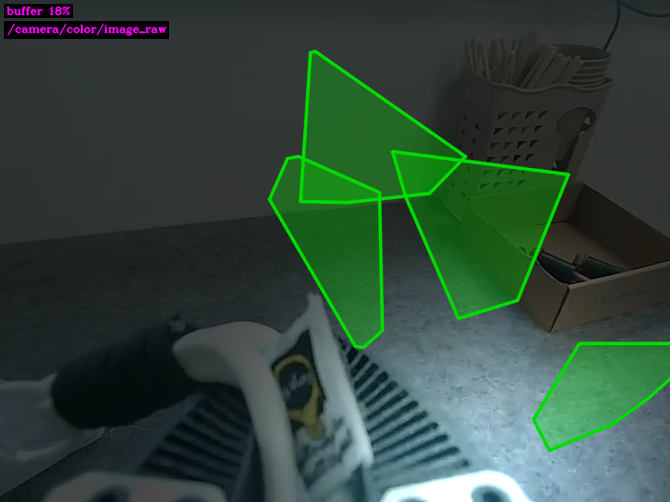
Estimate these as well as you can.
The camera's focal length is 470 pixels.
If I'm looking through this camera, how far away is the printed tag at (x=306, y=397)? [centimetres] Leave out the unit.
9.7

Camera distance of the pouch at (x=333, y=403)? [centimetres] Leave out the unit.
9.3

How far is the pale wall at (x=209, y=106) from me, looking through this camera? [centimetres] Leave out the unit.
45.2

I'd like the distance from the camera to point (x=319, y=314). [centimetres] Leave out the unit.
10.6

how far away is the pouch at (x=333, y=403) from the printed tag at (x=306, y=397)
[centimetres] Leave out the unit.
0.7

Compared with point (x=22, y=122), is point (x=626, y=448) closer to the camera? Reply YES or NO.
YES

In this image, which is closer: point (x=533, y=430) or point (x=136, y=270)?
point (x=533, y=430)

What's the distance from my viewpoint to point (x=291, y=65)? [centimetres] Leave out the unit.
45.4

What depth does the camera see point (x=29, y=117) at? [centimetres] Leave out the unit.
40.9

